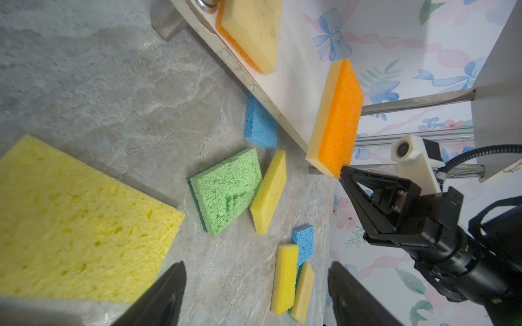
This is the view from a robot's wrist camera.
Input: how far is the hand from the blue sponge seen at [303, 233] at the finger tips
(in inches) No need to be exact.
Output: 16 in
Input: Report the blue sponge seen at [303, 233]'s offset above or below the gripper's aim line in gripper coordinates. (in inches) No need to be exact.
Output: down 10 in
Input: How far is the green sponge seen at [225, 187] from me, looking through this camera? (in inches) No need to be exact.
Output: 9 in
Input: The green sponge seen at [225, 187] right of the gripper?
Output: no
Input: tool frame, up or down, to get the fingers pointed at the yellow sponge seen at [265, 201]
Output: down
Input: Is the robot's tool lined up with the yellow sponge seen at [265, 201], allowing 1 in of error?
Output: no
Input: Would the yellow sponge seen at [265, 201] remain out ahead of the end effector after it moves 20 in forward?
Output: no
